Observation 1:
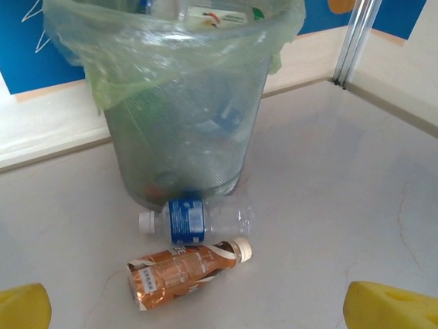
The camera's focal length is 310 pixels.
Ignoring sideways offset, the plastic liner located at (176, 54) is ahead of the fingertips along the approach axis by 254 millimetres.
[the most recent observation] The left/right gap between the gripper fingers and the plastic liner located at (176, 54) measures 18 millimetres to the left.
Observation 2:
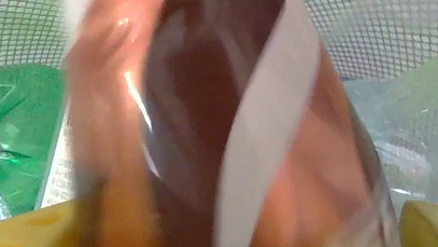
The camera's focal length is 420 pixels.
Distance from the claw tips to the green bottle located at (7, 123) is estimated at 114 millimetres.
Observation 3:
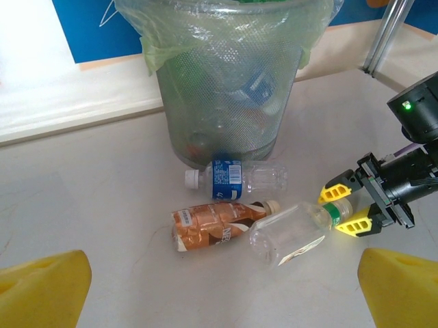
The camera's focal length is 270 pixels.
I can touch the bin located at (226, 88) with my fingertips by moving 6 millimetres to the right, 7 millimetres up and 290 millimetres forward.
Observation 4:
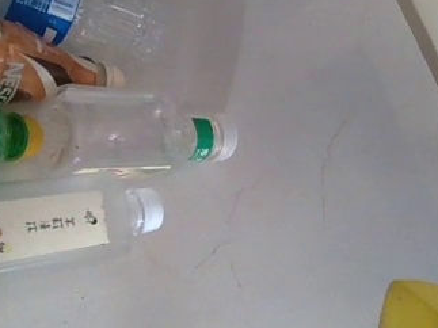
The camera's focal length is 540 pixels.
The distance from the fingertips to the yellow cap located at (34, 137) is 275 millimetres.
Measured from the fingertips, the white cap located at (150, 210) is 269 millimetres away.
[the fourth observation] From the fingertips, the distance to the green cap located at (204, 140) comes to 321 millimetres.
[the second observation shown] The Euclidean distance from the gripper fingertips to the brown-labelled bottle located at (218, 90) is 43 millimetres.
